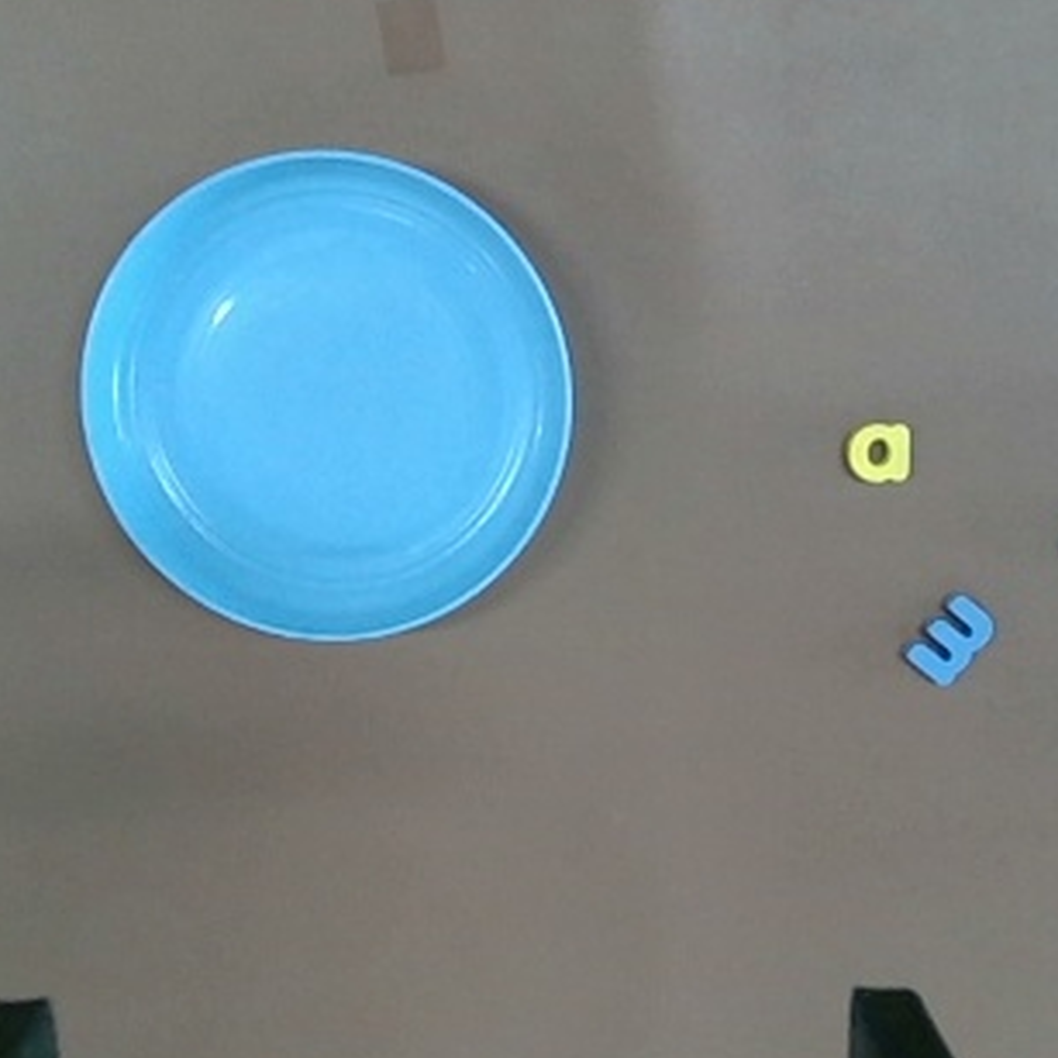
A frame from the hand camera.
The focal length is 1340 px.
I need the width of the blue plate. Reply in plain English.
Measured across, the blue plate comes to 19.6 centimeters.
How far back from the lens is the blue plate? Reply in plain English.
Along the camera's viewing axis, the blue plate is 55.4 centimeters out.
